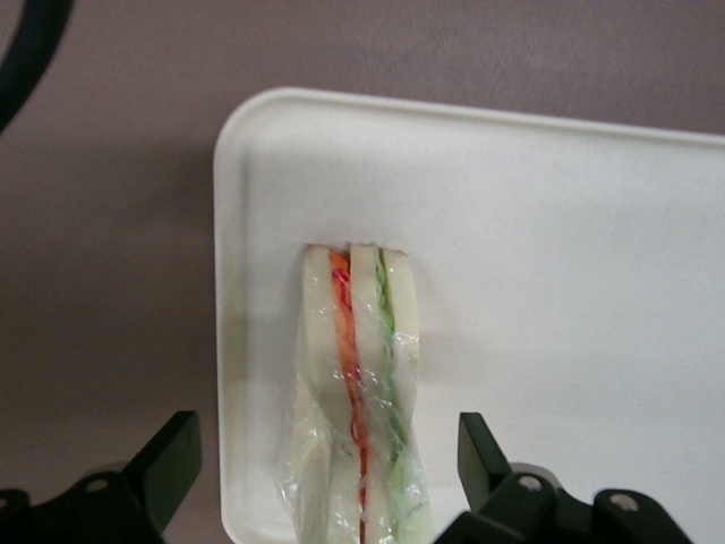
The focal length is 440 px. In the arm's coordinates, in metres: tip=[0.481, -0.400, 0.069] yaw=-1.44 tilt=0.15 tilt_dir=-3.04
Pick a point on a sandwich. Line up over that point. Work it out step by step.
Sandwich: at (357, 391)
Spot straight below the gripper: (336, 388)
Gap right in the image ≈ 0.009 m
Gap up in the image ≈ -0.001 m
Image right, in the arm's axes = (cos(yaw), sin(yaw)) = (cos(-1.44), sin(-1.44)) = (0.130, -0.991)
Image up, in the arm's axes = (-sin(yaw), cos(yaw)) = (0.991, 0.130)
Move = gap right × image right + gap up × image up = 0.009 × (0.130, -0.991) + (-0.001) × (0.991, 0.130) = (0.000, -0.009) m
Target = tip + move = (0.481, -0.400) + (0.000, -0.009) = (0.481, -0.409) m
Length of the move = √(0.000² + (-0.009)²) = 0.009 m
Already lined up (within 0.02 m)? 0.009 < 0.02, so yes
